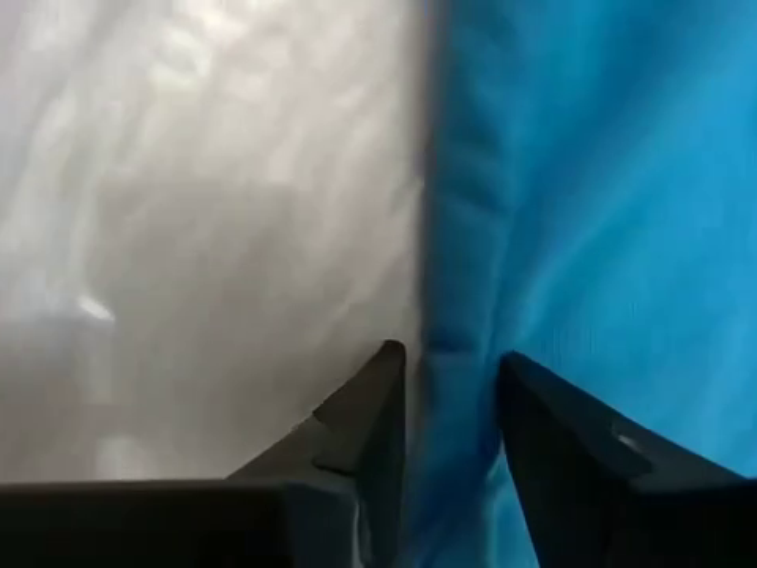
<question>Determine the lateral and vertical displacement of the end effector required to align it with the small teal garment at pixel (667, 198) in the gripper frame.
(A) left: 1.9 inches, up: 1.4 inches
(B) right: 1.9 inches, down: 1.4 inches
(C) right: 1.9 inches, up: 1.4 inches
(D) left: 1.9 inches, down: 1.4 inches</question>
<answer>(C) right: 1.9 inches, up: 1.4 inches</answer>
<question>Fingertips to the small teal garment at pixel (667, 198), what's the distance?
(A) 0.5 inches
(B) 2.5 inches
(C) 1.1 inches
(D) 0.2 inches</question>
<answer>(B) 2.5 inches</answer>
